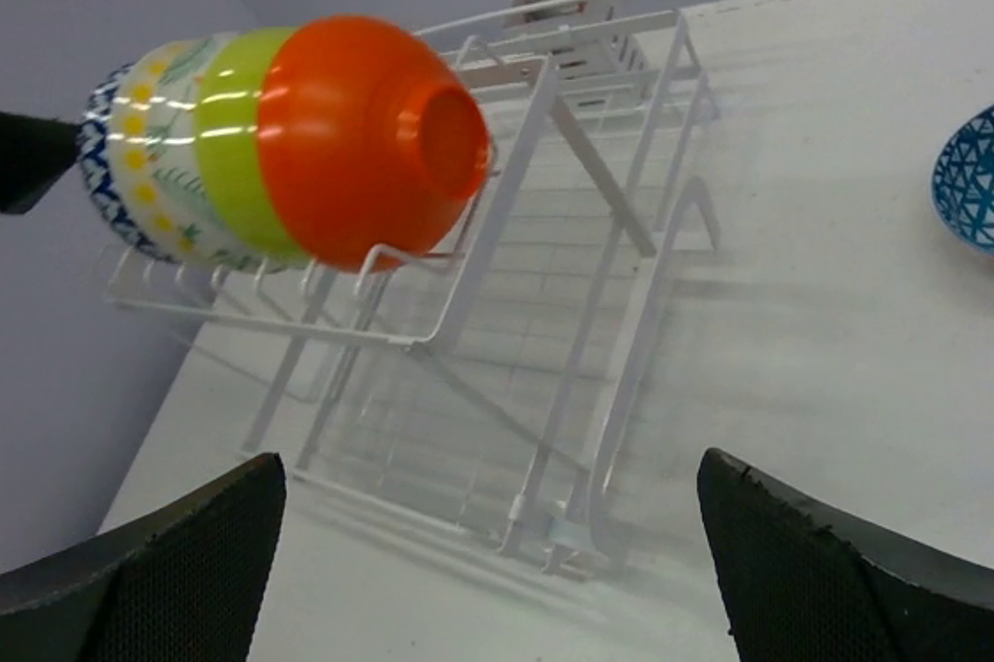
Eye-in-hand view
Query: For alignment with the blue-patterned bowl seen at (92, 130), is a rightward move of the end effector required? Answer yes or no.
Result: No
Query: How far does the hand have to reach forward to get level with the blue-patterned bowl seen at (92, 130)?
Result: About 9.0 in, forward only.
